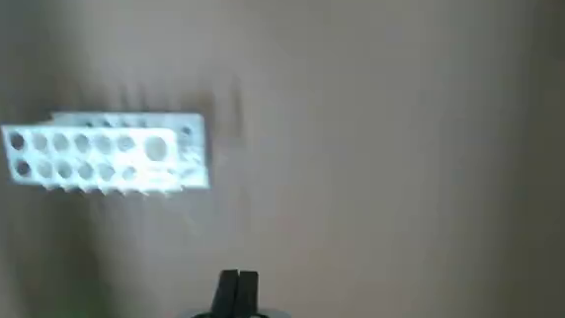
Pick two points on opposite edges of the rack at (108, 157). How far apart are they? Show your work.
Actual size: about 23.9 cm
Opposite edges: (6, 152), (205, 152)
Size in the image = 205 - 6 = 199 px
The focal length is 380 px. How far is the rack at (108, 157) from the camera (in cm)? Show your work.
Depth = focal length * actual size / size in the image = 380 * 23.9 / 199 = 45.6 cm
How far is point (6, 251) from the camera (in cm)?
62.8
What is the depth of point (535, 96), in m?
0.41
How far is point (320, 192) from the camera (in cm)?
49.2
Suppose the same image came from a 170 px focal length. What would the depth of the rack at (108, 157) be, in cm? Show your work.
Depth = focal length * actual size / size in the image = 170 * 23.9 / 199 = 20.4 cm
